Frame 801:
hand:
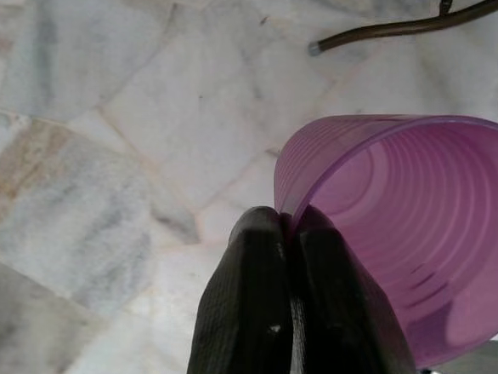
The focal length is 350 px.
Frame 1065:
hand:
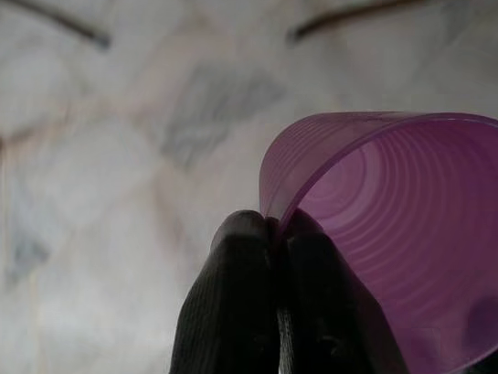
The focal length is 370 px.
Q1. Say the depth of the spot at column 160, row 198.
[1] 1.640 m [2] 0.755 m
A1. 2

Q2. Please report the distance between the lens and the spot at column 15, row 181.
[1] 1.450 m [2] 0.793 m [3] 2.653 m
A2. 2

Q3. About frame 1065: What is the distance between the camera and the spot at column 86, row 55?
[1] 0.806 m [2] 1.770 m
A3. 1

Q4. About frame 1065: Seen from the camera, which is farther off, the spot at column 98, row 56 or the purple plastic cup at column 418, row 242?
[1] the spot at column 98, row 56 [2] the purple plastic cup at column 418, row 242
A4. 1

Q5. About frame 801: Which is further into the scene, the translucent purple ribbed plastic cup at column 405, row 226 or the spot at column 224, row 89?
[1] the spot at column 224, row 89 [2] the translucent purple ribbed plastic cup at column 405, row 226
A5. 1

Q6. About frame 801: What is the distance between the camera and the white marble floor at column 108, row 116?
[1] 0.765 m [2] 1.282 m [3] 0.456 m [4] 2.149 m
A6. 1

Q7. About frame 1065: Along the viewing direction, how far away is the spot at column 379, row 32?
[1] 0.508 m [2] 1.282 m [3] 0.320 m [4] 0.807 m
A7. 4

